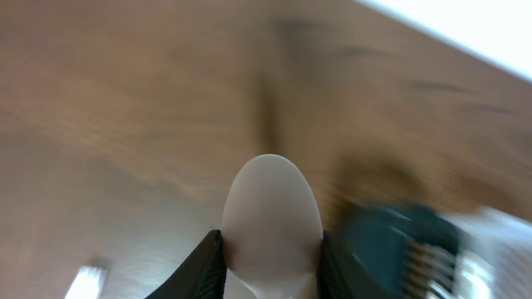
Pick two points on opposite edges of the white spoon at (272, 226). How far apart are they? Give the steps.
Actual size ≈ 3.3 cm
Opposite edges: (222, 226), (321, 226)
Size in the image = 321 - 222 = 99 px
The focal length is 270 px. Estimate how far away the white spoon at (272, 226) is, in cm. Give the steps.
Distance from the camera = focal length * actual size / size in the image = 270 * 3.3 / 99 = 9.0 cm
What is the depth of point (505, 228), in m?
0.355
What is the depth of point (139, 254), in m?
0.301
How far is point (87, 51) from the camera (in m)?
0.325
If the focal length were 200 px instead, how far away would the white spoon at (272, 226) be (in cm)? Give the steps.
Distance from the camera = focal length * actual size / size in the image = 200 * 3.3 / 99 = 6.7 cm
